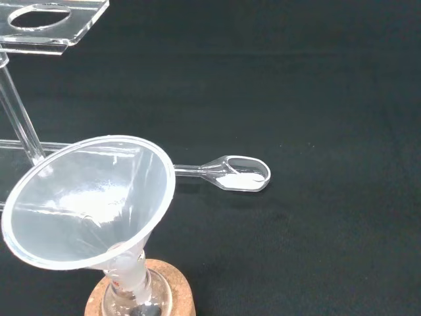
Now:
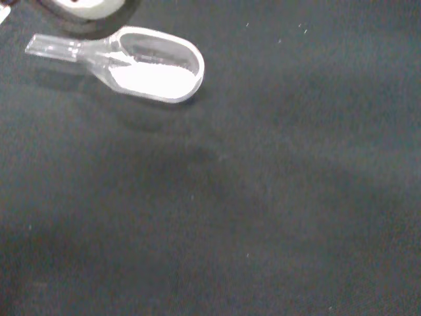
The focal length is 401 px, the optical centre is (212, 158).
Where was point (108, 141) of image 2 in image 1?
[227, 216]
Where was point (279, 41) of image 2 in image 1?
[301, 152]
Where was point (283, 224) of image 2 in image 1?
[333, 244]
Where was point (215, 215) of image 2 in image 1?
[297, 244]
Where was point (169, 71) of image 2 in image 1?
[248, 175]
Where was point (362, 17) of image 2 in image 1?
[341, 135]
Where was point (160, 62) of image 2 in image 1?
[241, 171]
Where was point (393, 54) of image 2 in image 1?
[363, 153]
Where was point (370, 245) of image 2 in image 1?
[378, 247]
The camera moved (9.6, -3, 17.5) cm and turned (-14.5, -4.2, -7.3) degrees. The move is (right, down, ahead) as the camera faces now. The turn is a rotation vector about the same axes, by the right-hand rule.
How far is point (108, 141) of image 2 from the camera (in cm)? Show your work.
Match in image 1: (227, 216)
Lens distortion: small
Corrected for the turn = (227, 216) rotated by (14.5, 4.2, 7.3) degrees = (255, 118)
Shift in x = 255 - 108 = 147 px
Pixels from centre = 255 - 212 = 43 px
Depth = (focal length * move right - pixels from centre * move ahead) / shift = (401 * 9.6 - 43 * 17.5) / 147 = (3849.6 - 752.5) / 147 = 3097.1 / 147 = 21.1 cm
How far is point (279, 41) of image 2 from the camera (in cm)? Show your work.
Match in image 1: (301, 152)
Lens distortion: small
Corrected for the turn = (301, 152) rotated by (14.5, 4.2, 7.3) degrees = (343, 61)
Shift in x = 343 - 279 = 64 px
Pixels from centre = 343 - 212 = 131 px
Depth = (focal length * move right - pixels from centre * move ahead) / shift = (401 * 9.6 - 131 * 17.5) / 64 = (3849.6 - 2292.5) / 64 = 1557.1 / 64 = 24.3 cm
